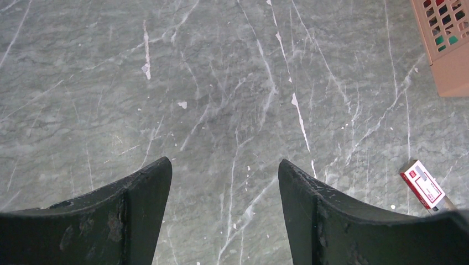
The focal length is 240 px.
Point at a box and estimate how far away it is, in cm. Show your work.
Position in the image: (419, 179)
Edges: (407, 164), (437, 203)
Apparent size = √((437 − 407)² + (203 − 164)²) = 49 px
True size ≈ 7.4 cm
Distance from the camera = focal length × true size ÷ apparent size = 240 × 7.4 ÷ 49 = 36.2 cm
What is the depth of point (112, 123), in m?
0.336
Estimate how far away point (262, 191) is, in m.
0.346
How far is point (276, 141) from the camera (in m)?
0.368
